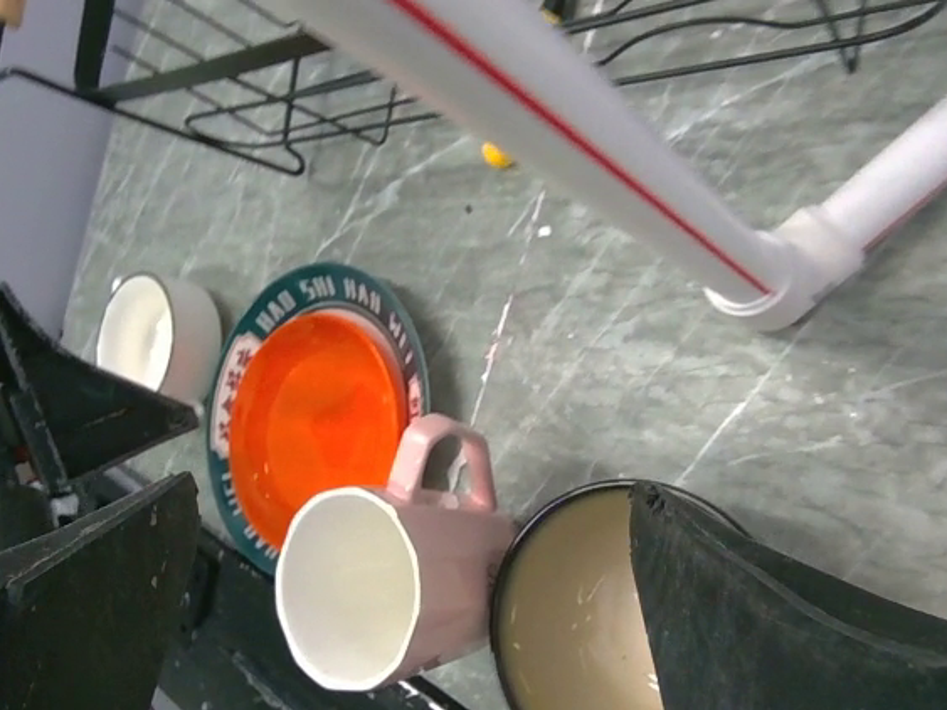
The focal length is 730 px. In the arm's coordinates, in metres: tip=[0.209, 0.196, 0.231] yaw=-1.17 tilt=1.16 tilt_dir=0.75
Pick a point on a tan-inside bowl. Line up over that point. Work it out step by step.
Tan-inside bowl: at (569, 631)
Going straight down, the gripper lands at: (741, 508)
Gap right in the image ≈ -0.065 m
Gap up in the image ≈ -0.053 m
Image right, in the arm's axes = (cos(yaw), sin(yaw)) = (cos(-1.17), sin(-1.17)) = (0.390, -0.921)
Image up, in the arm's axes = (-sin(yaw), cos(yaw)) = (0.921, 0.390)
Move = gap right × image right + gap up × image up = -0.065 × (0.390, -0.921) + (-0.053) × (0.921, 0.390) = (-0.074, 0.039) m
New position = tip + move = (0.209, 0.196) + (-0.074, 0.039) = (0.135, 0.235) m
Length of the move = √((-0.074)² + 0.039²) = 0.084 m
Lined up before the move (within 0.02 m)? 0.084 ≥ 0.02, so no
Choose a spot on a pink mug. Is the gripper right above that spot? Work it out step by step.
Pink mug: at (386, 567)
Going straight down, the gripper lands at: (741, 508)
Gap right in the image ≈ -0.135 m
Gap up in the image ≈ -0.026 m
Image right, in the arm's axes = (cos(yaw), sin(yaw)) = (cos(-1.17), sin(-1.17)) = (0.390, -0.921)
Image up, in the arm's axes = (-sin(yaw), cos(yaw)) = (0.921, 0.390)
Move = gap right × image right + gap up × image up = -0.135 × (0.390, -0.921) + (-0.026) × (0.921, 0.390) = (-0.077, 0.114) m
New position = tip + move = (0.209, 0.196) + (-0.077, 0.114) = (0.132, 0.310) m
Length of the move = √((-0.077)² + 0.114²) = 0.138 m
Lined up (within 0.02 m)? 0.138 ≥ 0.02, so no
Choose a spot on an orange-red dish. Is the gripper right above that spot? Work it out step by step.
Orange-red dish: at (322, 407)
Going straight down, the gripper lands at: (741, 508)
Gap right in the image ≈ -0.252 m
Gap up in the image ≈ 0.068 m
Image right, in the arm's axes = (cos(yaw), sin(yaw)) = (cos(-1.17), sin(-1.17)) = (0.390, -0.921)
Image up, in the arm's axes = (-sin(yaw), cos(yaw)) = (0.921, 0.390)
Move = gap right × image right + gap up × image up = -0.252 × (0.390, -0.921) + 0.068 × (0.921, 0.390) = (-0.036, 0.259) m
New position = tip + move = (0.209, 0.196) + (-0.036, 0.259) = (0.173, 0.455) m
Length of the move = √((-0.036)² + 0.259²) = 0.261 m
Lined up (within 0.02 m)? 0.261 ≥ 0.02, so no
